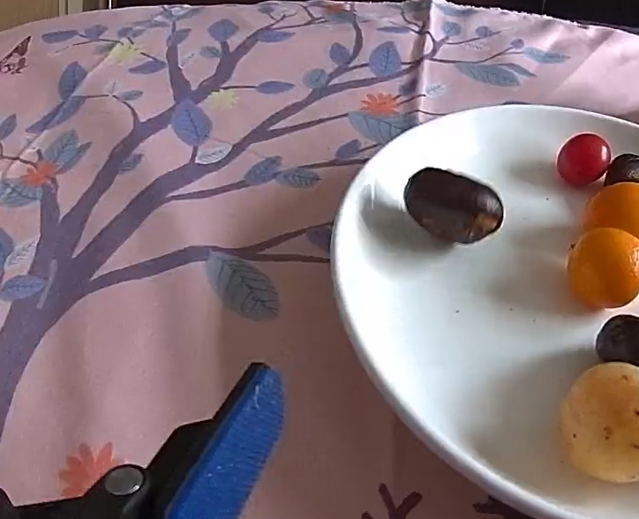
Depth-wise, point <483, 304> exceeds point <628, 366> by 2.8 inches.
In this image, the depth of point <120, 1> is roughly 38.6 inches.
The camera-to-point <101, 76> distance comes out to 15.1 inches.
